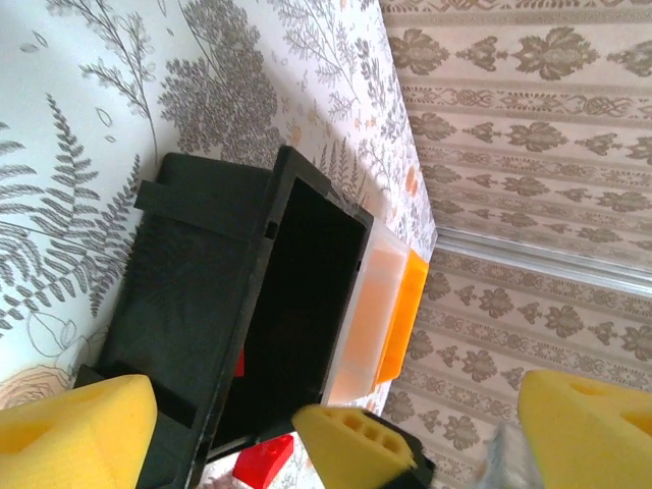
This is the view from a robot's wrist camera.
[INFO] the orange bin at x=415, y=275 sideways distance from gripper: 0.098 m right
[INFO] the black bin at x=248, y=254 side-to-side offset: 0.036 m left
